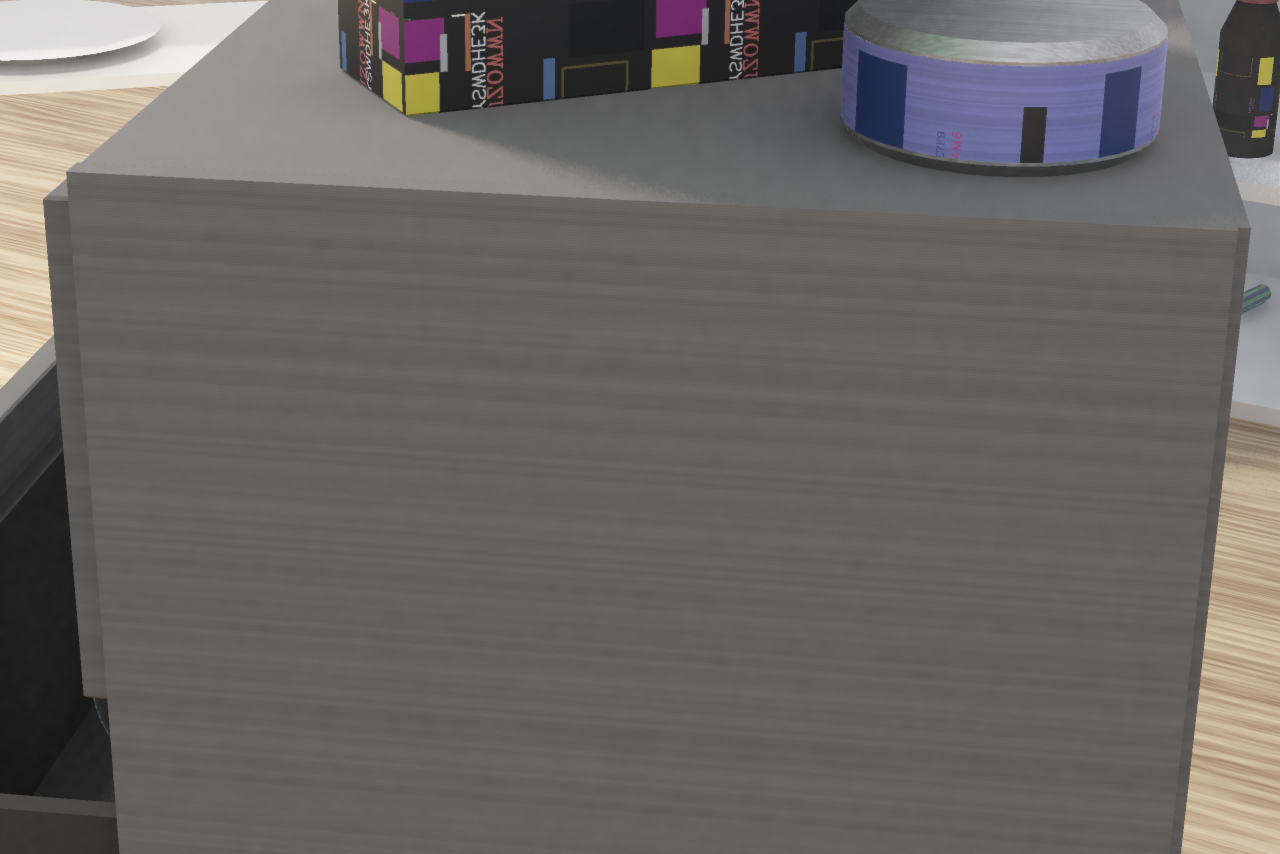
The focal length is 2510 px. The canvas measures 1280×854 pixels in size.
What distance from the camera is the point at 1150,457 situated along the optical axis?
62.6 centimetres

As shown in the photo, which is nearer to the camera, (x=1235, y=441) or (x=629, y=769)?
(x=629, y=769)

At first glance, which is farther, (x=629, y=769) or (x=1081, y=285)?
(x=629, y=769)

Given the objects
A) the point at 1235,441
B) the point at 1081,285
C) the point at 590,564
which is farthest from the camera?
the point at 1235,441

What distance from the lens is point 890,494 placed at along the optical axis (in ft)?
2.096

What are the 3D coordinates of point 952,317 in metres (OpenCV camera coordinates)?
(0.077, -0.027, 0.619)

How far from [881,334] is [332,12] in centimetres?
25.9

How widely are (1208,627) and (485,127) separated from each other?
905mm

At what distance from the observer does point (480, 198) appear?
0.622m

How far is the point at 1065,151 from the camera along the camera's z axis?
0.636 metres

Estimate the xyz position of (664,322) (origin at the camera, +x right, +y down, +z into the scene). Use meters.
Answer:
(0.006, -0.026, 0.629)

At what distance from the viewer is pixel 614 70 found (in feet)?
2.322

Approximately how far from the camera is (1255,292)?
1.946 meters

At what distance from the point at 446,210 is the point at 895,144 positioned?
118mm

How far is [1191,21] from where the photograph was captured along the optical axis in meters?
1.983

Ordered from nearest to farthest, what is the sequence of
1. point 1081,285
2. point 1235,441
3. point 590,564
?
point 1081,285 < point 590,564 < point 1235,441

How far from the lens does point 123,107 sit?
2.489 meters

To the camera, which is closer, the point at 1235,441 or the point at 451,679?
the point at 451,679

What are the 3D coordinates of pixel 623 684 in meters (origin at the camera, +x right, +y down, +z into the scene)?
(-0.004, 0.069, 0.670)

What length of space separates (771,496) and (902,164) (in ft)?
0.304

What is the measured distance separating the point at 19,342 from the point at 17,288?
12.4cm

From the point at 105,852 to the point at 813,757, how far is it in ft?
0.698

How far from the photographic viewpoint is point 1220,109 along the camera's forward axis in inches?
69.60
